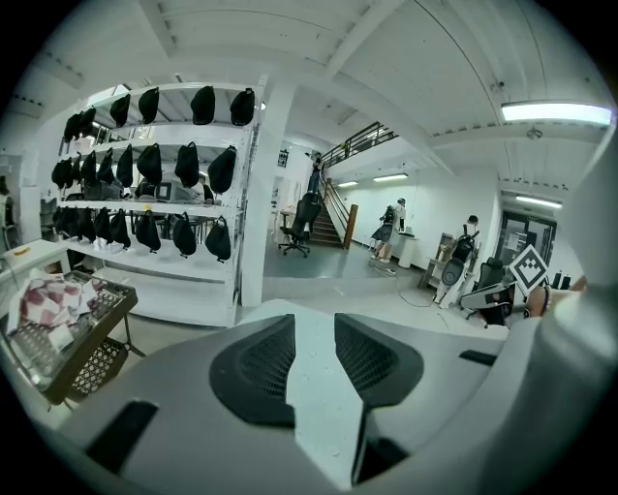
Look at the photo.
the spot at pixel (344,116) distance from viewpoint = 443cm
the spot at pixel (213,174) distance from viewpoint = 67cm
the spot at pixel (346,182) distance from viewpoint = 523cm
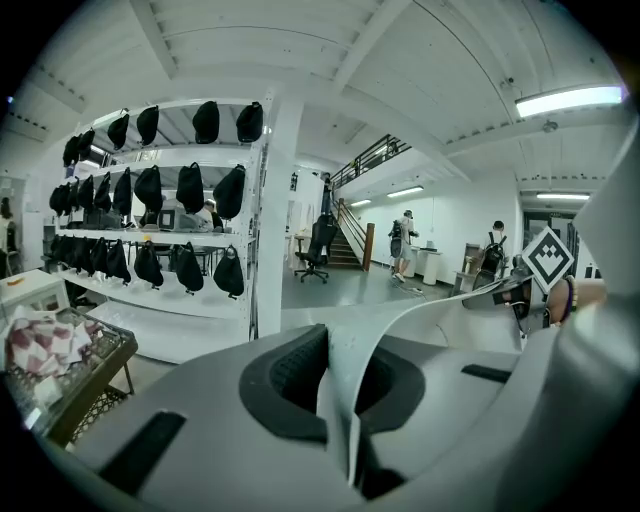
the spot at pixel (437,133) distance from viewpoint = 158cm
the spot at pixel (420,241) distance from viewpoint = 359cm
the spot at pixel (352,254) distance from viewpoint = 424cm
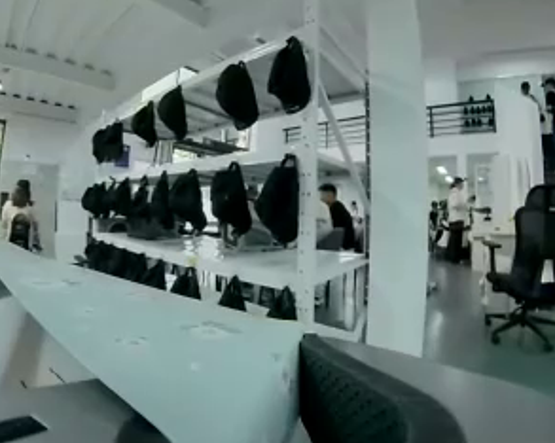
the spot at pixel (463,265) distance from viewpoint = 422cm
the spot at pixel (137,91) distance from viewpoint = 302cm
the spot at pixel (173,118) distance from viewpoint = 124cm
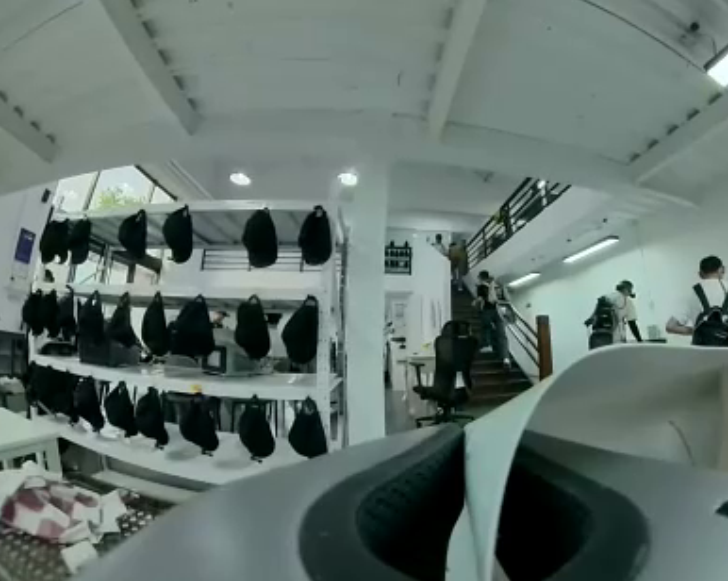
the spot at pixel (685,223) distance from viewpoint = 192cm
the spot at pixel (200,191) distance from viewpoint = 544cm
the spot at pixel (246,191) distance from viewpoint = 561cm
